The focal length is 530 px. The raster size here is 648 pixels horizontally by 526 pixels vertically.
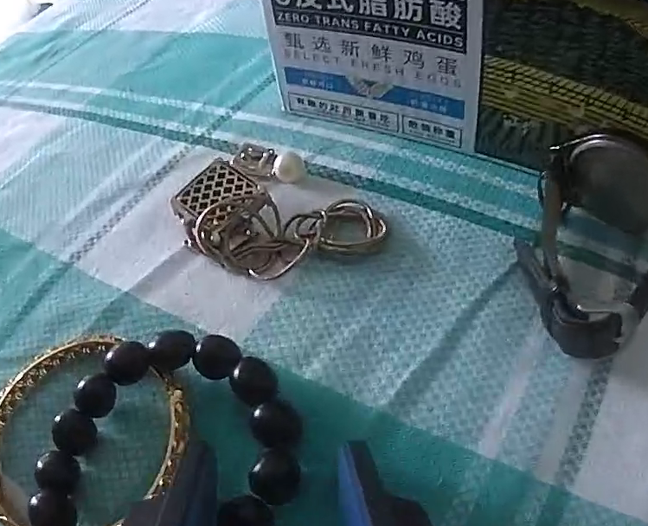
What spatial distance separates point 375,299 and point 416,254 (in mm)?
22

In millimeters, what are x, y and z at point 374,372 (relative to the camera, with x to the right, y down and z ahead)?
(14, 29, 140)

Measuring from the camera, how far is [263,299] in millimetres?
160

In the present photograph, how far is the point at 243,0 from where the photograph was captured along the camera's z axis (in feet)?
1.088

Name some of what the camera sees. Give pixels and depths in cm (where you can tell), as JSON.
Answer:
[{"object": "open cardboard box", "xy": [370, 38], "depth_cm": 17.9}, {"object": "black bead bracelet", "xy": [128, 362]}, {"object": "wristwatch", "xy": [612, 228], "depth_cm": 16.8}]

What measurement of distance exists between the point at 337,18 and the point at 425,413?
13.7 cm

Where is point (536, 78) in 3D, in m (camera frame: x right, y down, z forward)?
(0.071, -0.062, 0.159)

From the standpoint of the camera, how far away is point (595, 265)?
15.8 centimetres

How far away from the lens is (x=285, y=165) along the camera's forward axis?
7.47 inches

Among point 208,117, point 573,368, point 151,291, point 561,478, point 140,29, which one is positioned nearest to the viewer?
point 561,478

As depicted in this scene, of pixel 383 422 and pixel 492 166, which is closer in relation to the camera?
pixel 383 422

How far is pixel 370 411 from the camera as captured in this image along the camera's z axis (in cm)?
13.3

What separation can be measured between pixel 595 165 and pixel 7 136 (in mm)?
281

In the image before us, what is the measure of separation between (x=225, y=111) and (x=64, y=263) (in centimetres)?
10.2

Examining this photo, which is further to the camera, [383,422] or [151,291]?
[151,291]

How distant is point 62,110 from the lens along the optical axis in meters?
0.259

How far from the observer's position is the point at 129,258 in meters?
0.178

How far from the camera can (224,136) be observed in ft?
0.722
